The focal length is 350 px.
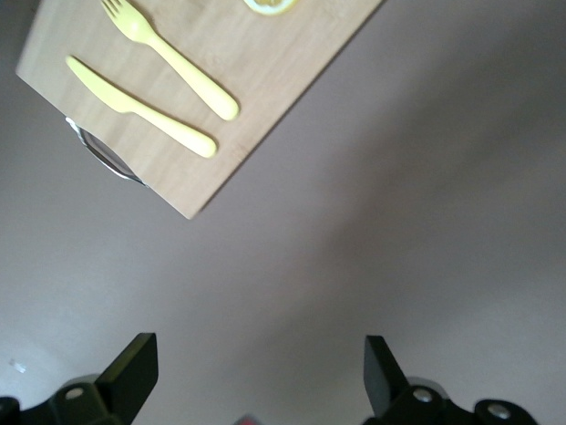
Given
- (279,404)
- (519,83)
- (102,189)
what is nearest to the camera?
(519,83)

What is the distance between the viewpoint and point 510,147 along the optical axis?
31.9 centimetres

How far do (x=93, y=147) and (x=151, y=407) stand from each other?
0.46 metres

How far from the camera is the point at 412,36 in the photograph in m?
0.30

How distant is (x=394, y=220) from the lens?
37.2 centimetres

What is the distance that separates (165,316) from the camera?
504 mm

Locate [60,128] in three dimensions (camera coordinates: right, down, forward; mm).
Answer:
(-256, -97, 407)

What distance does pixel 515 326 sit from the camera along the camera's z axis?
1.302 feet

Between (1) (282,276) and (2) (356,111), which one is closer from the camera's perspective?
(2) (356,111)

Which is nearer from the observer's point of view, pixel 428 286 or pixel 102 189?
pixel 428 286

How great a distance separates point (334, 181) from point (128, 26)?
0.799ft

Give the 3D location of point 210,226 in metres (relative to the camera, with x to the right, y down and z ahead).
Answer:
(-0.086, 0.017, 0.422)

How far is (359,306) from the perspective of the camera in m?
0.43

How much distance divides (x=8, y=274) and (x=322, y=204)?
0.49 metres

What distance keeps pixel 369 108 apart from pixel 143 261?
34.0 cm

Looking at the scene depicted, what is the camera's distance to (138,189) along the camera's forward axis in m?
0.42

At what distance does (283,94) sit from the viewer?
12.97 inches

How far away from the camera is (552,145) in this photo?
12.27 inches

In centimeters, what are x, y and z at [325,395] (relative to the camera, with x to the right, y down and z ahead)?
(6.2, 26.6, 50.8)

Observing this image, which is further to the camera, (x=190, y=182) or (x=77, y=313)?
(x=77, y=313)

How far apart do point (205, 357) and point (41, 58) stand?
430 mm

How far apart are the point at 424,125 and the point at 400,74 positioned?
5.2 centimetres

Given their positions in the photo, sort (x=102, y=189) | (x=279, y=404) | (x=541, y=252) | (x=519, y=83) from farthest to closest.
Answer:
(x=279, y=404) → (x=102, y=189) → (x=541, y=252) → (x=519, y=83)
